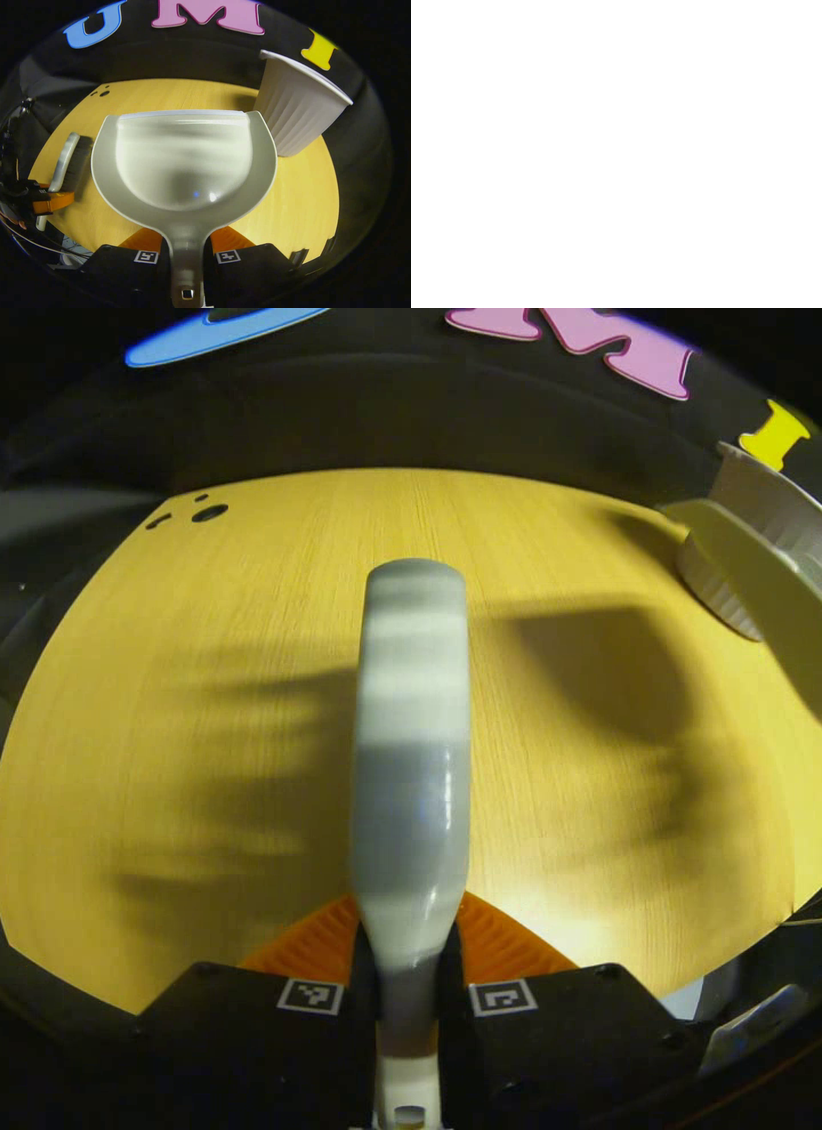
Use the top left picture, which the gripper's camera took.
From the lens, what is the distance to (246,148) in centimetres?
16.8

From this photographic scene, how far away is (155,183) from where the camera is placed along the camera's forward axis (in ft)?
0.47

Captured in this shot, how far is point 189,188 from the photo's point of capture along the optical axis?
14.5cm

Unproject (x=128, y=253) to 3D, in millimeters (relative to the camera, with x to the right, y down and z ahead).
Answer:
(-45, 72, 53)

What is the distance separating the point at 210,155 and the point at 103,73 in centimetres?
43.9

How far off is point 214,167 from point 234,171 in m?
0.02

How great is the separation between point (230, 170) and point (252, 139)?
5.5 centimetres

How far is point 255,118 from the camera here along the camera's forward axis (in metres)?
0.17

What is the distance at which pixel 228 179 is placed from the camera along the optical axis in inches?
5.97

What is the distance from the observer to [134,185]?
0.448 feet

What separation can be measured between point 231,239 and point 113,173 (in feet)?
0.46

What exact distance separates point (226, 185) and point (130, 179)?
111 mm

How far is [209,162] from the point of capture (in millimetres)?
157

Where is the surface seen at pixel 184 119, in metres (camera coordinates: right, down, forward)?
(-0.025, -0.047, 0.158)

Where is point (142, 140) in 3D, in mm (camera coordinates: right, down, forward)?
(-77, -20, 156)

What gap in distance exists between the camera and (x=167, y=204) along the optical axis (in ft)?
0.44

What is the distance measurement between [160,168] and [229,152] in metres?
0.08

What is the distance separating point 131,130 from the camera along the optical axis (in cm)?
15.3
